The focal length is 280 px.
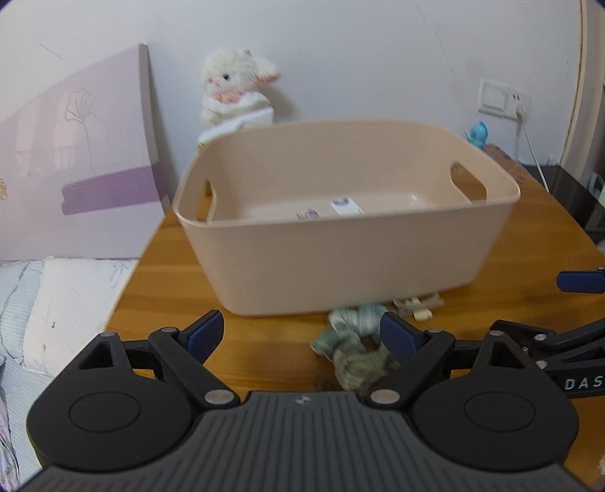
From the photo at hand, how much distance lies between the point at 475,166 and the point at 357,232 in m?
0.199

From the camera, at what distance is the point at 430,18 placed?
0.427 metres

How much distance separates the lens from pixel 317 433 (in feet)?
0.160

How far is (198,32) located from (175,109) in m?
0.200

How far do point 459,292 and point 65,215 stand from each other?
3.188ft

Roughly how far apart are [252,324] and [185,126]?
0.561 meters

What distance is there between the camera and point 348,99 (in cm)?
57.6

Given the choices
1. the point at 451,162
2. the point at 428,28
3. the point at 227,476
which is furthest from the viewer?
the point at 428,28

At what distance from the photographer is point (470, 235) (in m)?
0.199

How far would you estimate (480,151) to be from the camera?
255mm

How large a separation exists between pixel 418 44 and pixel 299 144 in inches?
17.14

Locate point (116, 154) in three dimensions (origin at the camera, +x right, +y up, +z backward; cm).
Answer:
(-45.2, 22.1, -54.5)

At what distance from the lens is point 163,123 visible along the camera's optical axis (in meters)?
0.595

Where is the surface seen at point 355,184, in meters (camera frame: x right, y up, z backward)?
(0.071, 0.085, -0.381)

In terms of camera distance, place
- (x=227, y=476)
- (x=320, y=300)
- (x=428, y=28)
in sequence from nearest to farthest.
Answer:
(x=227, y=476)
(x=320, y=300)
(x=428, y=28)

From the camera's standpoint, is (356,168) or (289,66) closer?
(356,168)

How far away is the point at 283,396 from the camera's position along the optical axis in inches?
2.40

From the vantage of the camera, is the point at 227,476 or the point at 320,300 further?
the point at 320,300

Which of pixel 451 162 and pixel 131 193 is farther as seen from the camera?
pixel 131 193

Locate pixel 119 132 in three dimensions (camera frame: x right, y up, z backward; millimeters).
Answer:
(-433, 267, -519)

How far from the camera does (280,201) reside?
0.386m

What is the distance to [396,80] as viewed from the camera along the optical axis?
538 mm

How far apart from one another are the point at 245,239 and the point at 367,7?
0.585 metres
